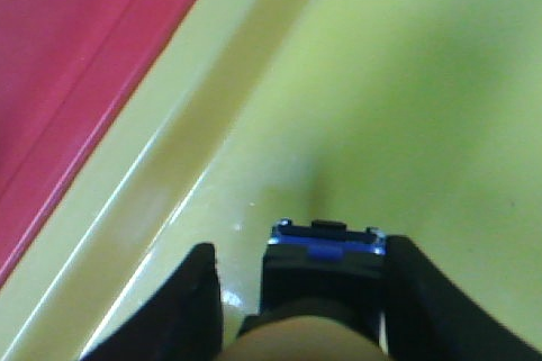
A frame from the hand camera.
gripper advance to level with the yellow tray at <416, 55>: 8.8 cm
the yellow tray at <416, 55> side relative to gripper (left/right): right
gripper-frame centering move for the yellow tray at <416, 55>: right by 3.7 cm / up by 2.9 cm
